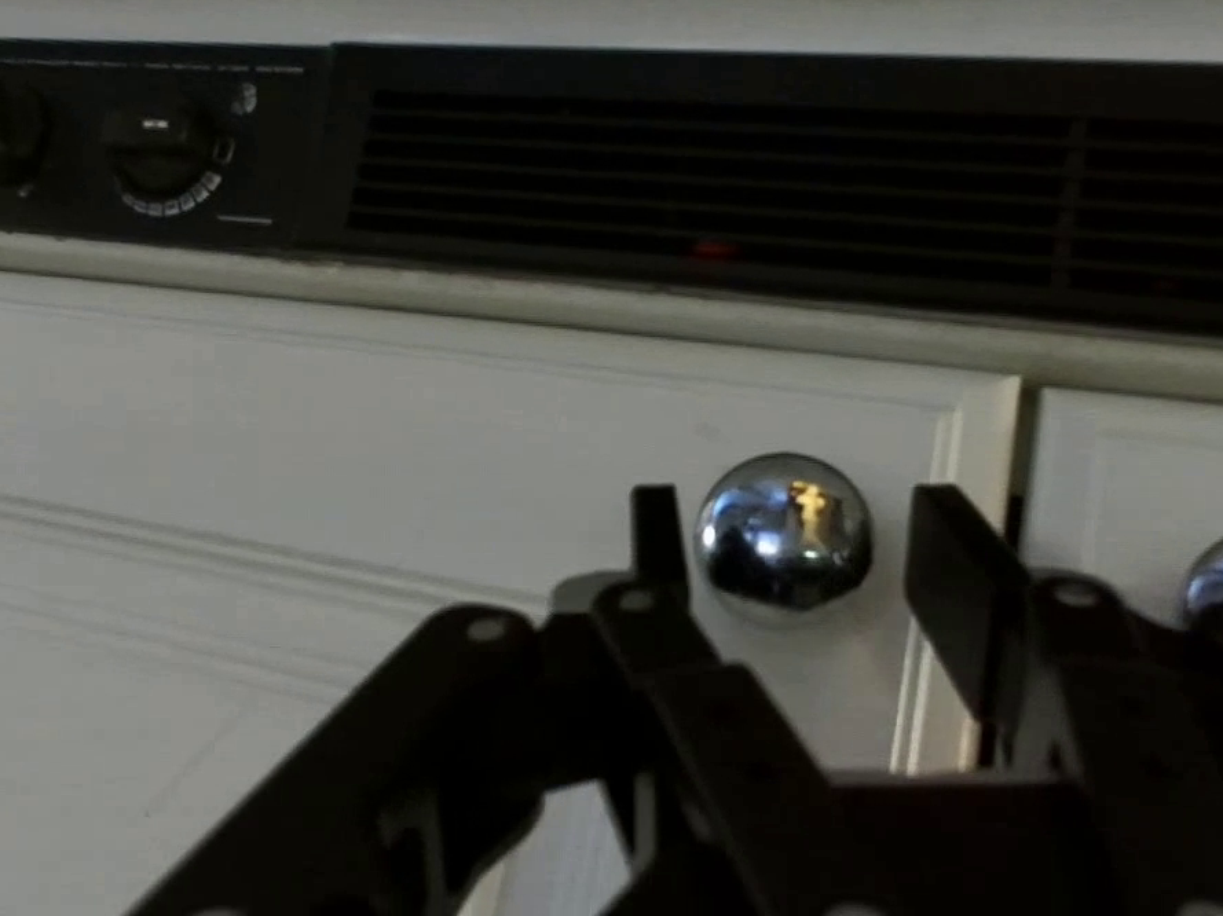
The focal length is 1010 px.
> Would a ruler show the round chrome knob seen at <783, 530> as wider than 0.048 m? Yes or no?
no
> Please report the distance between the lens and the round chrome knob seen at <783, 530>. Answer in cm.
From where the picture was taken, the round chrome knob seen at <783, 530> is about 18.1 cm away.
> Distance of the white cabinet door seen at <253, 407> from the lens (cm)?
The z-distance from the camera to the white cabinet door seen at <253, 407> is 23.6 cm.
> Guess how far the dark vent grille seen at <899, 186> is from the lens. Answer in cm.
The distance from the camera to the dark vent grille seen at <899, 186> is 19.8 cm.
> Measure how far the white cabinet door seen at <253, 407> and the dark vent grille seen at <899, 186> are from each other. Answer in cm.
The straight-line distance between the white cabinet door seen at <253, 407> and the dark vent grille seen at <899, 186> is 15.2 cm.
